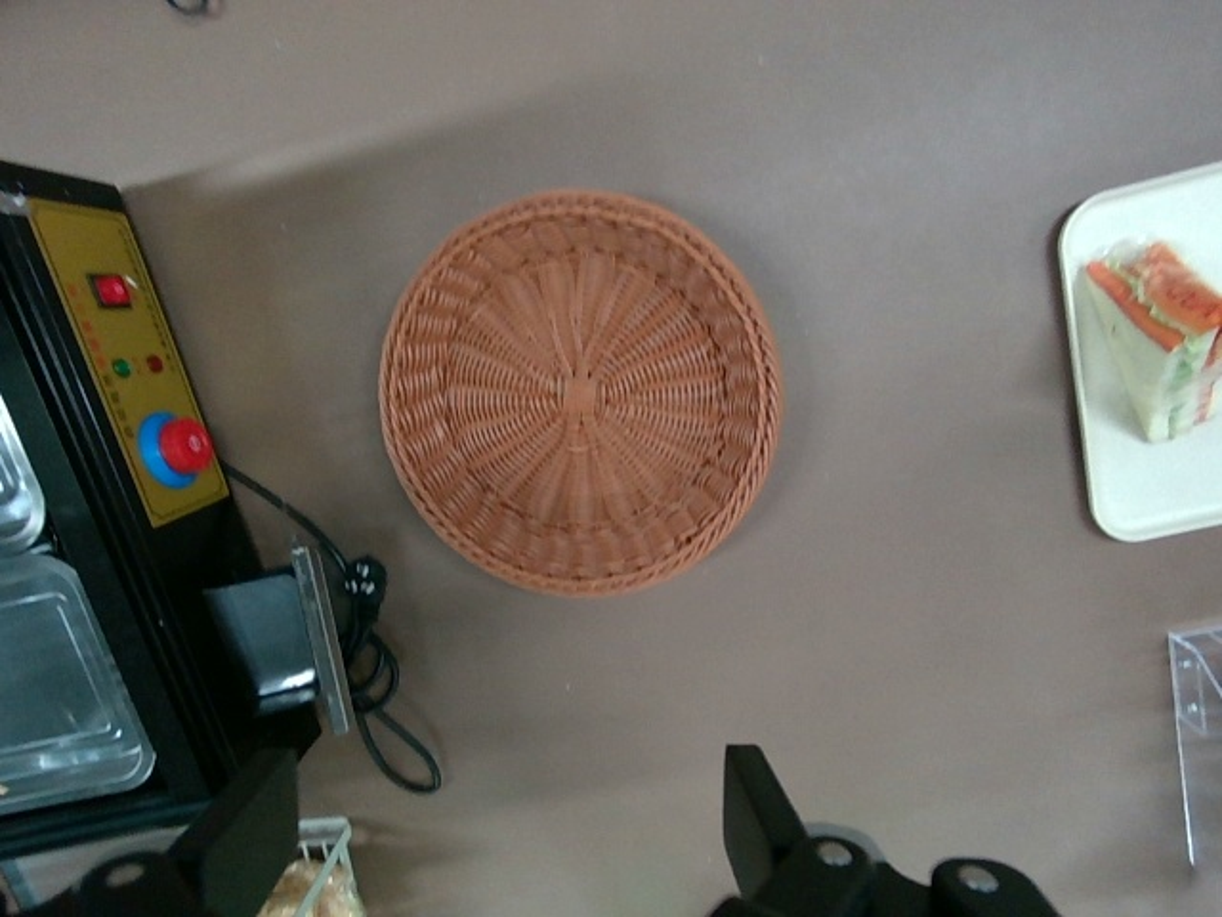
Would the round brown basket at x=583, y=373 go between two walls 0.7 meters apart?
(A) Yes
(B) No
A
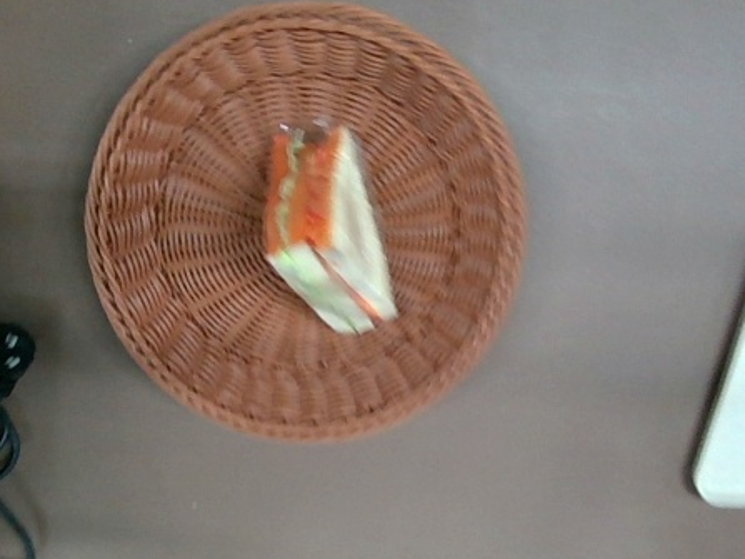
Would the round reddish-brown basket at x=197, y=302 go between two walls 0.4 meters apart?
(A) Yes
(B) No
A
